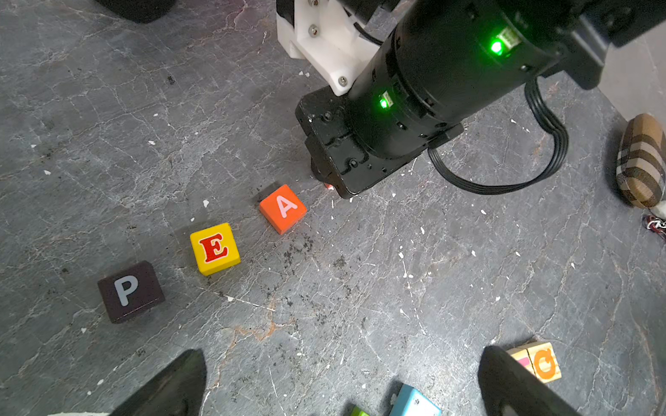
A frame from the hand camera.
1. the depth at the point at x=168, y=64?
Approximately 280 millimeters.
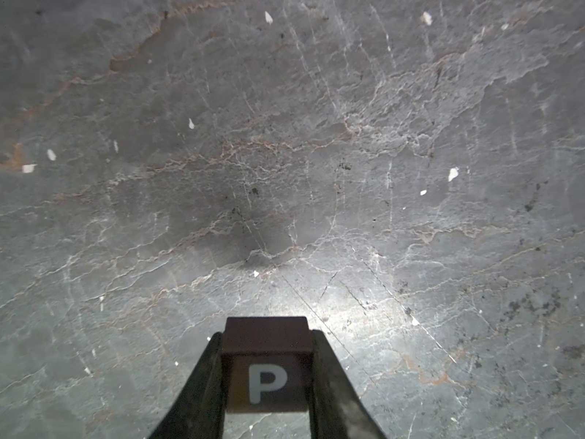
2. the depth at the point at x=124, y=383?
Approximately 139 millimeters.
